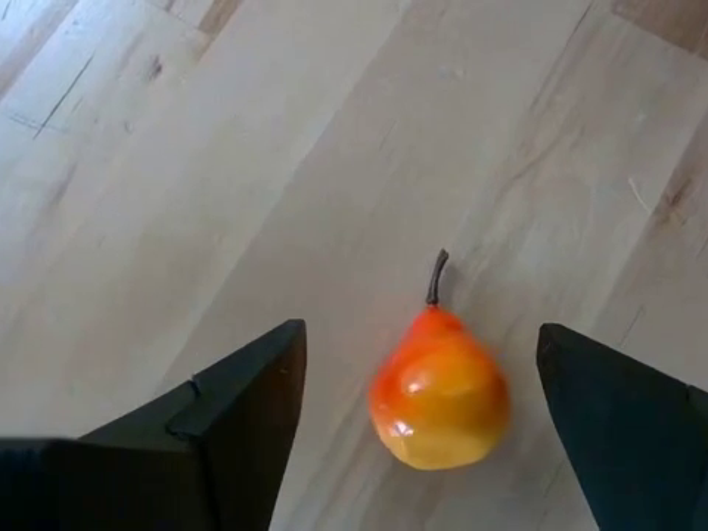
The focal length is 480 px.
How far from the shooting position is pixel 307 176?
0.434 ft

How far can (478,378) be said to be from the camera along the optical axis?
100 mm

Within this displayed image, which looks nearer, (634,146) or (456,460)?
(456,460)

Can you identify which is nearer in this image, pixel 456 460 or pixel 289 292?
pixel 456 460

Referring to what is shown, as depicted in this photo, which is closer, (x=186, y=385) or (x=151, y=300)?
(x=186, y=385)

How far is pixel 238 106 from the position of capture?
0.450 feet

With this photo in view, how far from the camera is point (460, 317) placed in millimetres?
123

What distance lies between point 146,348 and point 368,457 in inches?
2.51

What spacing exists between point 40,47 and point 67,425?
0.354 ft

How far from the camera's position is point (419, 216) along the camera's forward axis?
0.421ft

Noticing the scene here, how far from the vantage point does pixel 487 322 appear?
4.82 inches

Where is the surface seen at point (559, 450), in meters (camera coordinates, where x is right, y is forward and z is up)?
(0.052, 0.116, -0.046)

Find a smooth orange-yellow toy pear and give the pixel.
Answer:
[441, 391]

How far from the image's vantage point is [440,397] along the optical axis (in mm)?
99

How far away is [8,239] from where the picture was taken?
0.135m

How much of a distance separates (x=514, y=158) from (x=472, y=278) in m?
0.035

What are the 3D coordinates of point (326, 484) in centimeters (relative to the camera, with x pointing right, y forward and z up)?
(-0.7, 11.9, -5.5)

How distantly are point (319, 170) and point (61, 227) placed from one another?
7.2 cm
